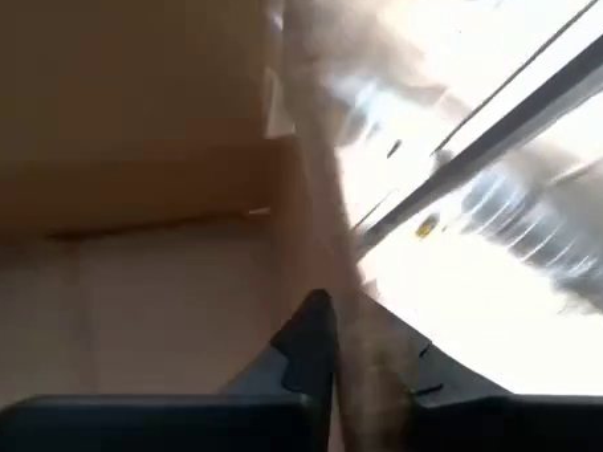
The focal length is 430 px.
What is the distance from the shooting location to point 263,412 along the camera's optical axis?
0.111ft

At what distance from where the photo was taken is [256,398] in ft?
0.115

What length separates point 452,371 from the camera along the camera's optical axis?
0.210 feet

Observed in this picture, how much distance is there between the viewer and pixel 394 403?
2.52 inches

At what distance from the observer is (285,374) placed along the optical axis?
63 mm

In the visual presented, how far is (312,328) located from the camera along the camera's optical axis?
8.0 centimetres

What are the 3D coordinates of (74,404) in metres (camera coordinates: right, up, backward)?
(-0.018, -0.014, -0.034)

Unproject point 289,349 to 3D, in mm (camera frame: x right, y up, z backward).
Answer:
(-2, -20, -71)

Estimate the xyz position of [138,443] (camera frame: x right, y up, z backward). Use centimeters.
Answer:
(-1.3, -1.8, -3.5)

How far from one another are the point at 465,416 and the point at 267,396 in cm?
2.2

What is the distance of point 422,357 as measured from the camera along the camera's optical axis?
6.9cm

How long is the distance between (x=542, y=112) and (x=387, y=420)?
162.9cm

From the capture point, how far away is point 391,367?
0.067m

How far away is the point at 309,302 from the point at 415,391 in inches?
1.53

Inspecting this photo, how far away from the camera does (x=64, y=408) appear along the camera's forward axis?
0.110ft

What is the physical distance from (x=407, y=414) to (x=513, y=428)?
0.025m
